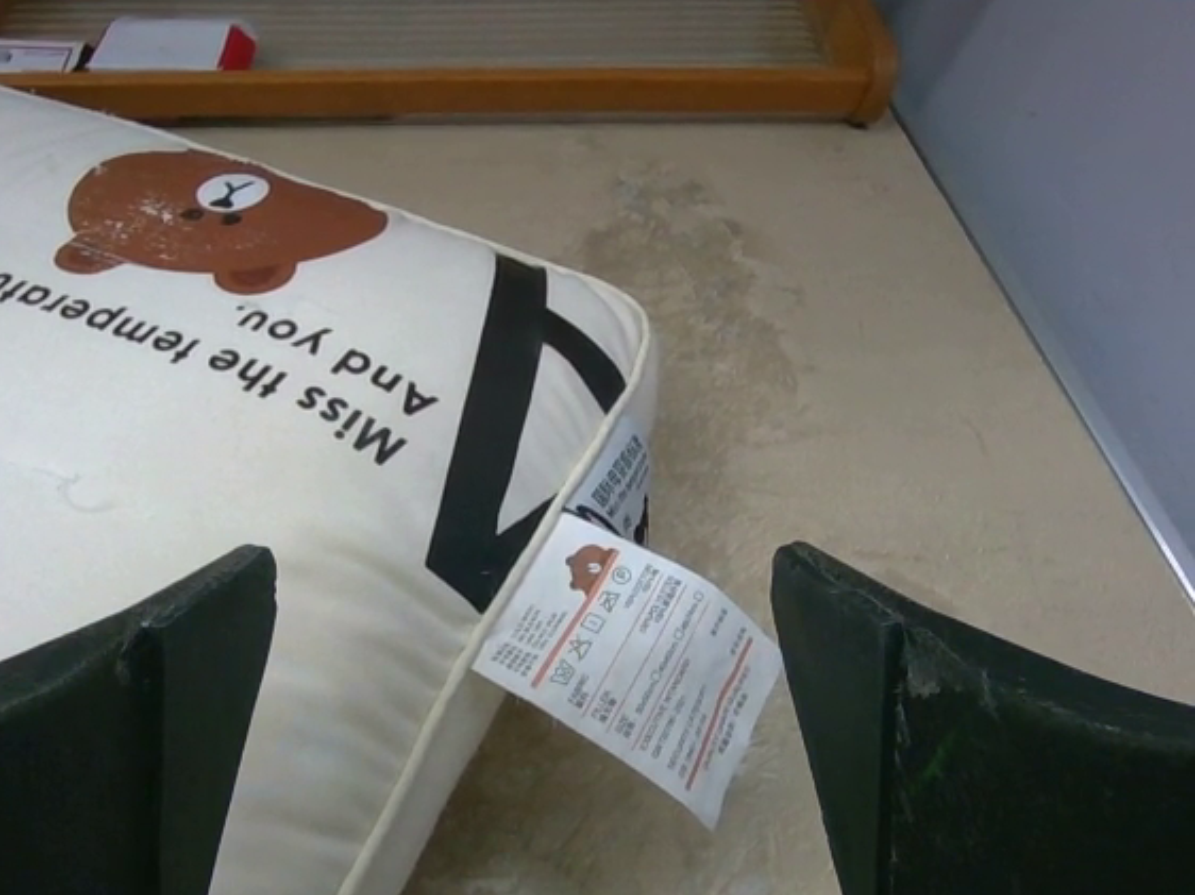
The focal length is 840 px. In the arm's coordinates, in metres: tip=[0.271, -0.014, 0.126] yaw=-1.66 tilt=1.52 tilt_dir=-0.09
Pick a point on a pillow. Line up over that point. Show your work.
Pillow: at (132, 441)
Going straight down, the gripper lands at: (525, 672)
Offset right in the image ≈ -0.091 m
Offset up in the image ≈ 0.045 m
Image right, in the arm's axes = (cos(yaw), sin(yaw)) = (cos(-1.66), sin(-1.66)) = (-0.089, -0.996)
Image up, in the arm's axes = (-sin(yaw), cos(yaw)) = (0.996, -0.089)
Move = offset right × image right + offset up × image up = -0.091 × (-0.089, -0.996) + 0.045 × (0.996, -0.089) = (0.053, 0.087) m
New position = tip + move = (0.271, -0.014) + (0.053, 0.087) = (0.324, 0.073) m
Distance to move = √(0.053² + 0.087²) = 0.102 m
Already lined up (within 0.02 m)? 0.102 ≥ 0.02, so no
